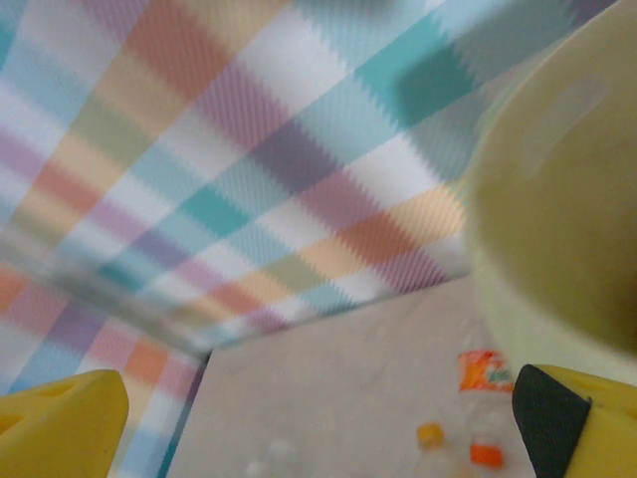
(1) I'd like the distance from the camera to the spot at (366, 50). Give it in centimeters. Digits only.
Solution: 37.1
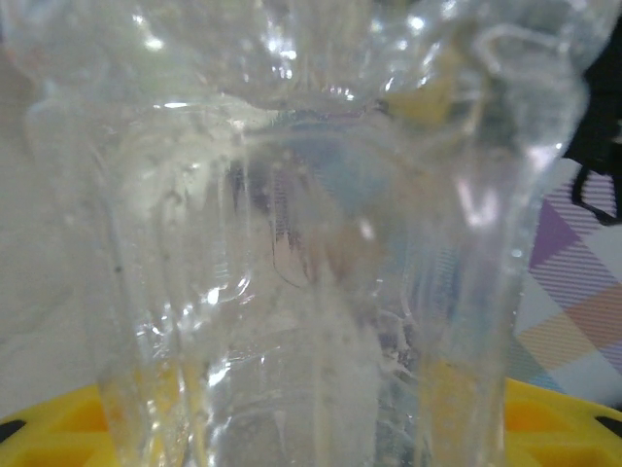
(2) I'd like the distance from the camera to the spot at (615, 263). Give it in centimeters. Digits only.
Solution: 55.1
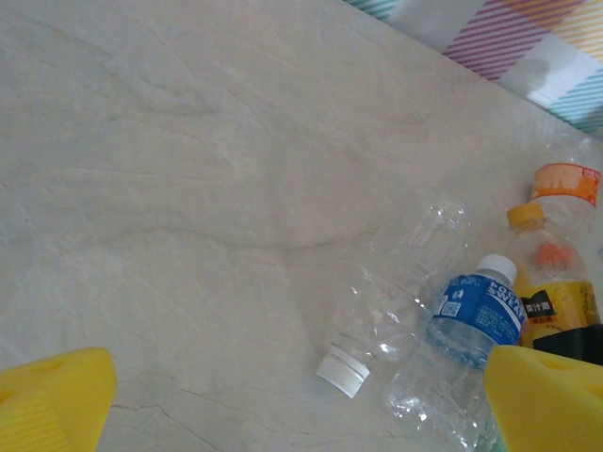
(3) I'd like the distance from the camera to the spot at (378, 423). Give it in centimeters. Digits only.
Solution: 26.7
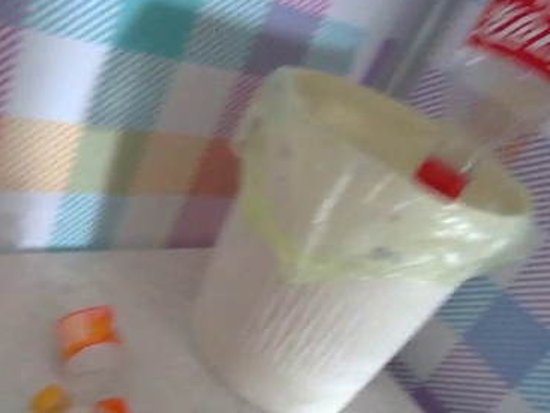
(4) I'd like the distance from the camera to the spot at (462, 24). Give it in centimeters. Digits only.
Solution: 81.5
